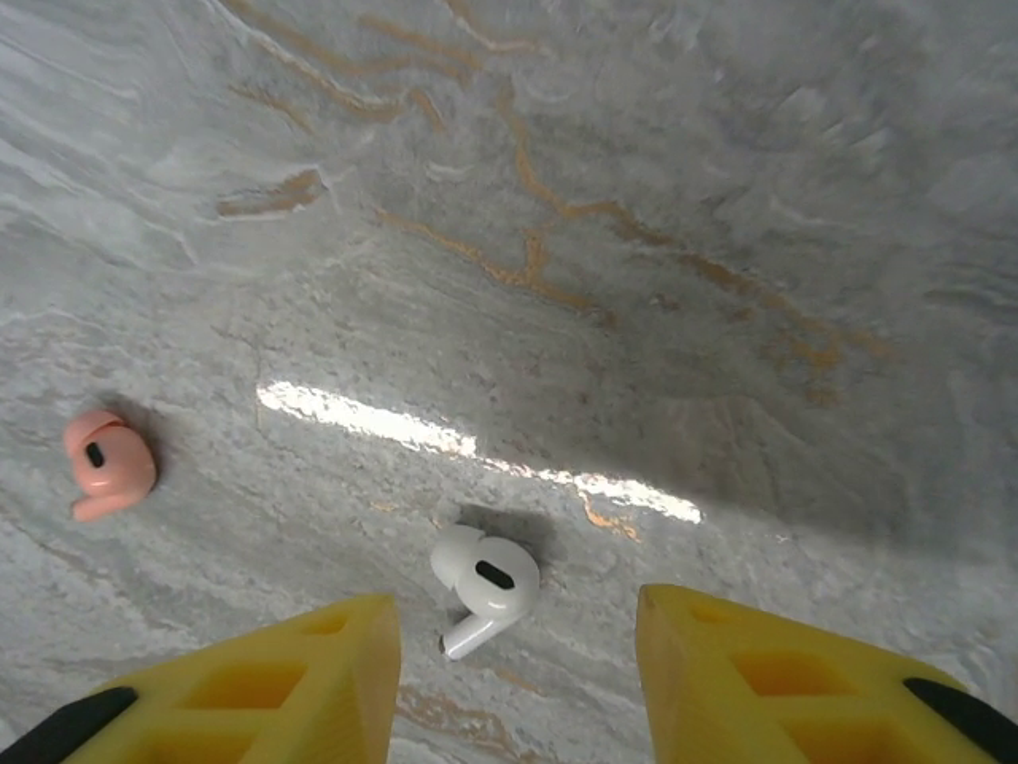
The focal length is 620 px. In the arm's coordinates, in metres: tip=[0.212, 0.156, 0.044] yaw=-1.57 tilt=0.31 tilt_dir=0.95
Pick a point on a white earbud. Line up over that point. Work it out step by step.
White earbud: at (481, 581)
Going straight down, the gripper lands at: (558, 518)
Error right in the image ≈ -0.012 m
Error up in the image ≈ -0.007 m
Image right, in the arm's axes = (cos(yaw), sin(yaw)) = (cos(-1.57), sin(-1.57)) = (0.001, -1.000)
Image up, in the arm's axes = (-sin(yaw), cos(yaw)) = (1.000, 0.001)
Move = error right × image right + error up × image up = -0.012 × (0.001, -1.000) + (-0.007) × (1.000, 0.001) = (-0.007, 0.012) m
New position = tip + move = (0.212, 0.156) + (-0.007, 0.012) = (0.205, 0.168) m
Distance to move = √((-0.007)² + 0.012²) = 0.014 m
Lined up before the move (within 0.02 m)? 0.014 < 0.02, so yes
